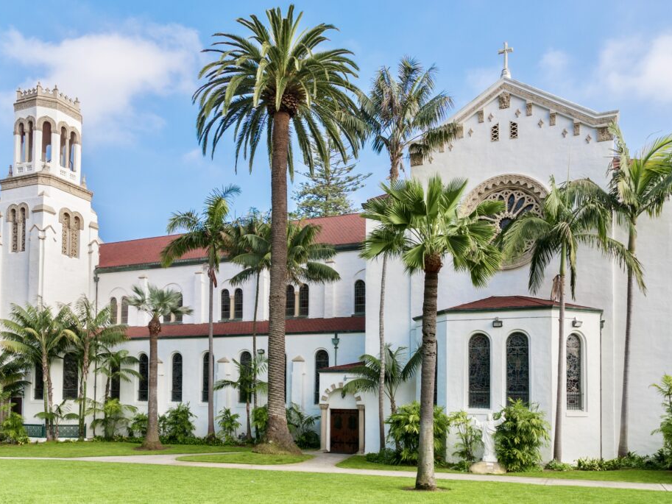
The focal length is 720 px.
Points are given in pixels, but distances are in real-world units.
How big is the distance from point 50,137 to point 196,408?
21.4 m

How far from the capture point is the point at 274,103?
93.3ft

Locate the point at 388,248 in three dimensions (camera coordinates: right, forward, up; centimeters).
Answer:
(149, 2028, 10)

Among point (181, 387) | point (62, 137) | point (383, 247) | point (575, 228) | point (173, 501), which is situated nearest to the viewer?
point (173, 501)

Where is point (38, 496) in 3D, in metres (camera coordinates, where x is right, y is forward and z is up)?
(-6.74, 16.35, -5.54)

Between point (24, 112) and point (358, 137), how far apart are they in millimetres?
26802

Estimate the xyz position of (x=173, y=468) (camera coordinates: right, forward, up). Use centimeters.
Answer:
(-530, 2351, -705)

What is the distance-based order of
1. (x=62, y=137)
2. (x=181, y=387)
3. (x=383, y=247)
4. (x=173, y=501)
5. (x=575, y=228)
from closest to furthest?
1. (x=173, y=501)
2. (x=383, y=247)
3. (x=575, y=228)
4. (x=181, y=387)
5. (x=62, y=137)

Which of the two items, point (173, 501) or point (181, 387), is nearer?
point (173, 501)

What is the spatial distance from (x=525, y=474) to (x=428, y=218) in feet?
31.5

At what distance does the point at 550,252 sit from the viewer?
25.8 metres

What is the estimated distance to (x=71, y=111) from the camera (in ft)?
155

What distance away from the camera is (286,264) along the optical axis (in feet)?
99.4

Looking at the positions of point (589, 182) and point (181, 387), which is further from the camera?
point (181, 387)

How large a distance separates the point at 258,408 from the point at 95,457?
742 centimetres

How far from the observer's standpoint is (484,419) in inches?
1003

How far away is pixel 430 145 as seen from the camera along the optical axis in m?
30.1

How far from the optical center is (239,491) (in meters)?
17.6

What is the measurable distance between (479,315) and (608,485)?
771 cm

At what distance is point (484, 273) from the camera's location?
66.0 ft

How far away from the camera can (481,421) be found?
25.5 m

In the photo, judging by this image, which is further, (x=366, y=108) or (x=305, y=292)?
(x=305, y=292)

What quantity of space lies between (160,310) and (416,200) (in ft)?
56.8
